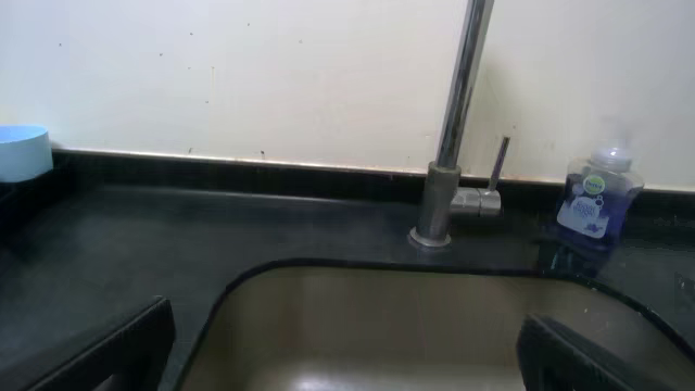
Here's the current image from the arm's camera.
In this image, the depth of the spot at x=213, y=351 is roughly 29.1 centimetres.
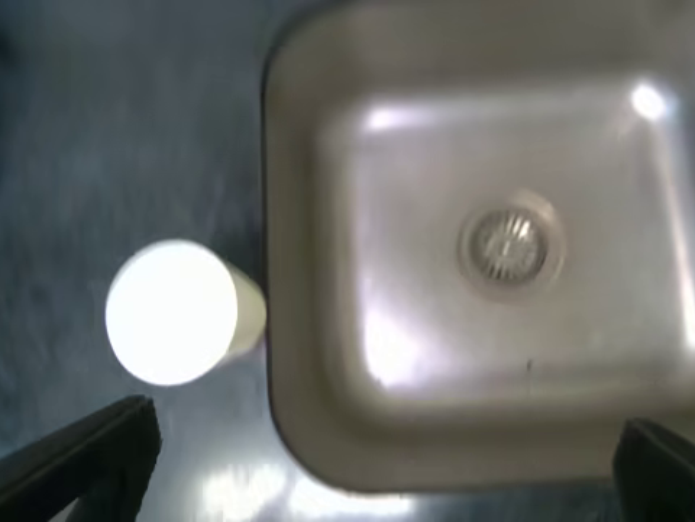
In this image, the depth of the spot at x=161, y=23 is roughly 38.5 centimetres.
